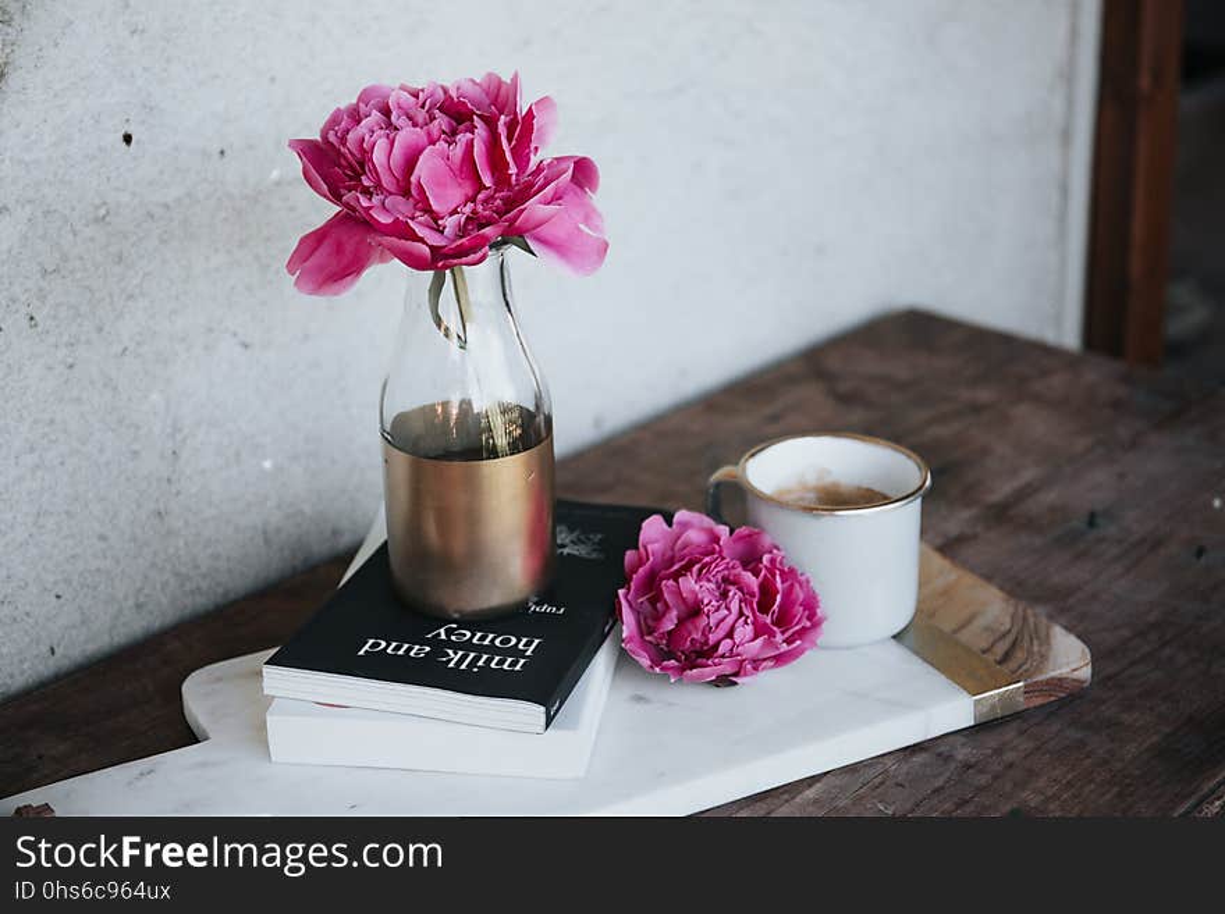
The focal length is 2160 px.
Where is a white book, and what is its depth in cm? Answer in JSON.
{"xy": [446, 738], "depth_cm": 93.8}
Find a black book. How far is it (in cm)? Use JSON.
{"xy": [467, 651], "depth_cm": 95.5}
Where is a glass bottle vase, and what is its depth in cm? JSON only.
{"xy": [467, 450], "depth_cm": 96.5}
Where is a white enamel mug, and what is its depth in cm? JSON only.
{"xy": [842, 536], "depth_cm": 100.6}
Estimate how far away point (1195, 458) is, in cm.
126.3
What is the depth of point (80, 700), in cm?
104.1
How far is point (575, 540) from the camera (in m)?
1.066
